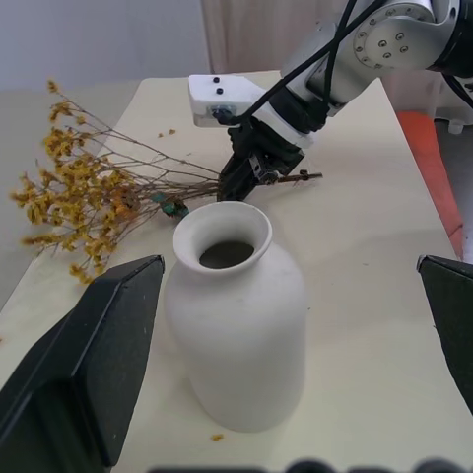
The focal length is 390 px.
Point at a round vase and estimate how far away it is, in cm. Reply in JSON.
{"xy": [234, 320], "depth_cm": 17.8}
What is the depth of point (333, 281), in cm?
31.5
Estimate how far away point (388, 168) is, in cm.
41.7
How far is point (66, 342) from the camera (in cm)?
6.4
